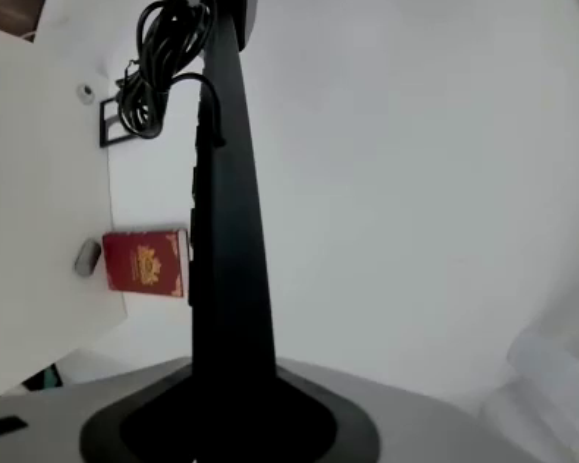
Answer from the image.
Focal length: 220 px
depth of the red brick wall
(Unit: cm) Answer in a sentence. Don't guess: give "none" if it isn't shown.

none

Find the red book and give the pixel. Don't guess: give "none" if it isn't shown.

<145, 265>

